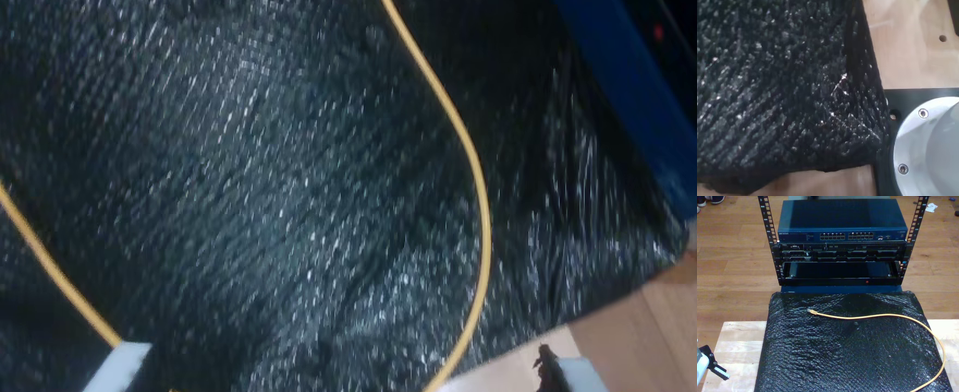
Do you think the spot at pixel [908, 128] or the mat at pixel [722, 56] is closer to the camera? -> The mat at pixel [722, 56]
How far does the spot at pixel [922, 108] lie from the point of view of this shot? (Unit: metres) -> 0.384 metres
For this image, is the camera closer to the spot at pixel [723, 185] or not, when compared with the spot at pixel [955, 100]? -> Yes
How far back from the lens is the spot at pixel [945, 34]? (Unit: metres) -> 0.431 metres
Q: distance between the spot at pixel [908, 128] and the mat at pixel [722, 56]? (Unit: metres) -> 0.179 metres
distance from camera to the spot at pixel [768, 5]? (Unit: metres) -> 0.293 metres
